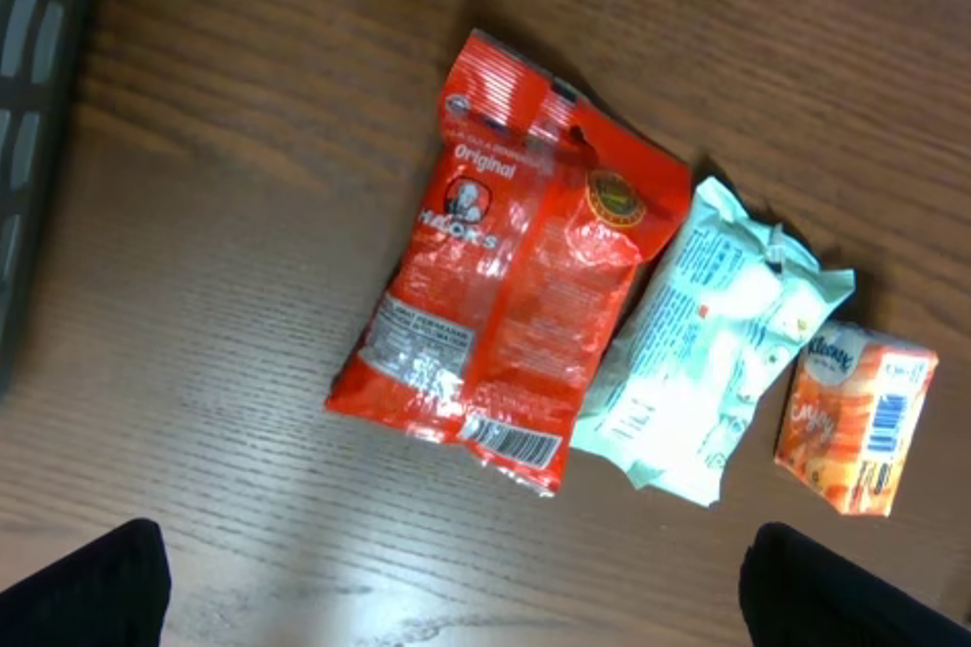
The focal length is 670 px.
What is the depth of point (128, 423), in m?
0.299
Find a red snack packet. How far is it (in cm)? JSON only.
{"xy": [506, 260], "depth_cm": 26.3}
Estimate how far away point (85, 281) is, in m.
0.284
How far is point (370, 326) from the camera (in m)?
0.280
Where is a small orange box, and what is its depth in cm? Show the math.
Pixel: (854, 425)
Endpoints: (824, 497), (876, 334)
Apparent size = sqrt((876 - 824)^2 + (497 - 334)^2) = 171 px
True size: about 7.3 cm
Depth = focal length * true size / apparent size = 670 * 7.3 / 171 = 28.6 cm
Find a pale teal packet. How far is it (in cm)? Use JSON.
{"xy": [708, 353], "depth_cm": 28.5}
